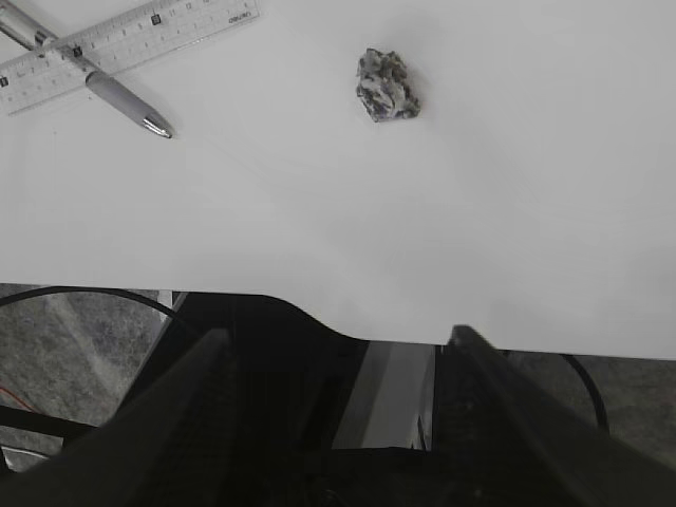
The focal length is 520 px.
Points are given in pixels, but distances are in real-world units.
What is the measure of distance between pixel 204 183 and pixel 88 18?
0.113 m

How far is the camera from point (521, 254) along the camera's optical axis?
274mm

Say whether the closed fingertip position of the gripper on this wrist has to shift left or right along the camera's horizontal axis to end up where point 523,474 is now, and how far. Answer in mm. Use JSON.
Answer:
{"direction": "right", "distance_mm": 27}

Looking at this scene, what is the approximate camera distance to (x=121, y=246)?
1.064 ft

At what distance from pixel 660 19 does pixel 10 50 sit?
1.154 ft

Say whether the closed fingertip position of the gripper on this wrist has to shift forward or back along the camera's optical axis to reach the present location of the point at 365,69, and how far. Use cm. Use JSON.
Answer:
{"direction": "forward", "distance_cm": 12.4}

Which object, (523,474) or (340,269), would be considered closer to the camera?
(523,474)

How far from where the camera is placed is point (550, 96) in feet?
0.836

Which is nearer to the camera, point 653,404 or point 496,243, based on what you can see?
point 496,243

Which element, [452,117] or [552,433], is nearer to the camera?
[552,433]

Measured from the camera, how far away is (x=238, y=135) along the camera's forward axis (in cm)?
29.3

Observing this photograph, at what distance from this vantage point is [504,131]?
0.263m

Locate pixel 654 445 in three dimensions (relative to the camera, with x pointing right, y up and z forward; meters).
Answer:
(0.652, -0.440, 1.083)

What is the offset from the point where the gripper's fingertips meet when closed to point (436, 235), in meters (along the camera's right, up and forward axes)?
(0.054, 0.025, 0.160)

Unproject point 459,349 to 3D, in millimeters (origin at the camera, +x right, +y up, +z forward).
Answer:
(24, -23, 104)

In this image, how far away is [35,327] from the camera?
1293 millimetres

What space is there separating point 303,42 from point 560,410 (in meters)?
0.238

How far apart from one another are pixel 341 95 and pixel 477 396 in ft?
0.693

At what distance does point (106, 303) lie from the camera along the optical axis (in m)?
1.231

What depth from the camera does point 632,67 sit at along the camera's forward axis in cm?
24.5

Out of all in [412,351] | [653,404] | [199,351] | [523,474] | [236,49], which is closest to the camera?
[523,474]

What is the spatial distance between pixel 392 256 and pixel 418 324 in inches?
1.67

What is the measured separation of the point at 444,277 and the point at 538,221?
0.186 ft

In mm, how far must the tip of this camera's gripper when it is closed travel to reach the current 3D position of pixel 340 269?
176

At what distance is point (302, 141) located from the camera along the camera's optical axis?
28.6 centimetres

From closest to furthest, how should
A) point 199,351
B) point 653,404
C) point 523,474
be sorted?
point 523,474 → point 199,351 → point 653,404

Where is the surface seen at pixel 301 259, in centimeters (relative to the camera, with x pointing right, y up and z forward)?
(-2.2, -1.5, 30.0)
